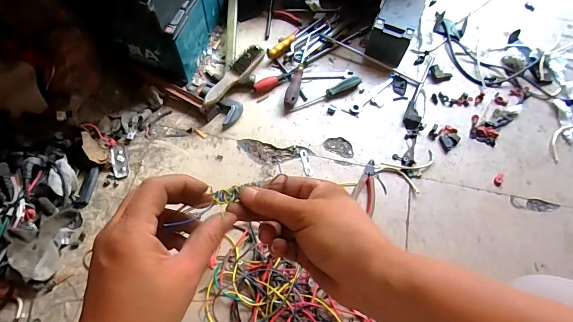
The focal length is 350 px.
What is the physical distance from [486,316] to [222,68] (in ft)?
2.663

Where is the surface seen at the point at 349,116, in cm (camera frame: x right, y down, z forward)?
(15.1, -10.9, 85.6)

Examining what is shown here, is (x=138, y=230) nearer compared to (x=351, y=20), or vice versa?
(x=138, y=230)

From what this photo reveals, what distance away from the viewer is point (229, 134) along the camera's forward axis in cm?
82.6

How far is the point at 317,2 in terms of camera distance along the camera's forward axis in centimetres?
94.4

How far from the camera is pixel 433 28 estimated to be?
99.2cm

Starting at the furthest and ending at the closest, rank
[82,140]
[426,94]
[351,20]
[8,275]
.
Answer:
[351,20], [426,94], [82,140], [8,275]

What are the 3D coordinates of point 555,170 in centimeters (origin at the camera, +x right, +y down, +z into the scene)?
(61.7, 2.2, 81.3)

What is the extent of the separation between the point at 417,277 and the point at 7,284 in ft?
2.455

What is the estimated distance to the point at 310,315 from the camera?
0.639 metres

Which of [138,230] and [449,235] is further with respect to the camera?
[449,235]

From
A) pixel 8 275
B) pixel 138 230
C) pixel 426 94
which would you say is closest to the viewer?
pixel 138 230

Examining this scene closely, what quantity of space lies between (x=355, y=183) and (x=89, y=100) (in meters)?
0.622

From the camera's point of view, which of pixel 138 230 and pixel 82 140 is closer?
pixel 138 230

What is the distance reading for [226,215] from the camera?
271 mm

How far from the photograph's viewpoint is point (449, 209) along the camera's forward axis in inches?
30.17

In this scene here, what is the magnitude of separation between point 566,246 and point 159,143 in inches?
35.69

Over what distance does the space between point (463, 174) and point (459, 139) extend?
0.085 metres

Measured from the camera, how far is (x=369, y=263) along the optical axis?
0.232 m

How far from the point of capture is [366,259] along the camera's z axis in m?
0.233

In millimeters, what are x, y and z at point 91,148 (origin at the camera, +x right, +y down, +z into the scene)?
(-413, -26, 751)

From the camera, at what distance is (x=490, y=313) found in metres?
0.216

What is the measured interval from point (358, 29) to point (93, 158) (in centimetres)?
73.6
